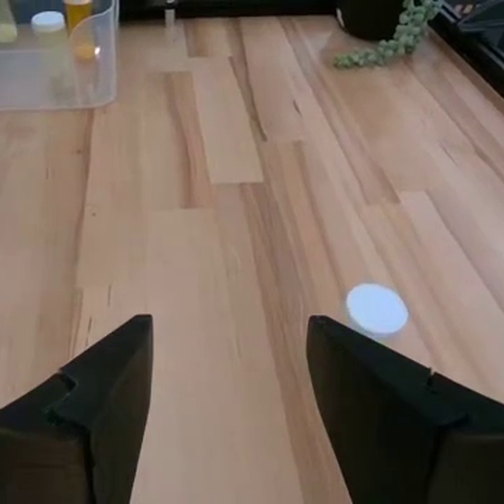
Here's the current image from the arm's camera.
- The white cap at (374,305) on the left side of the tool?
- no
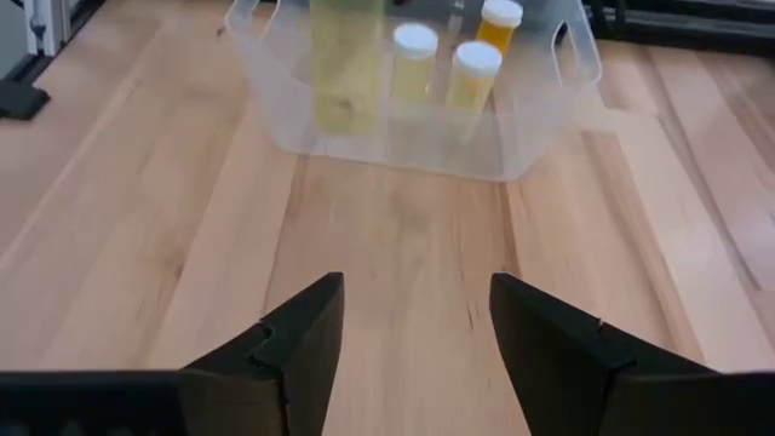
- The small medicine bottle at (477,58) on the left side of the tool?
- no
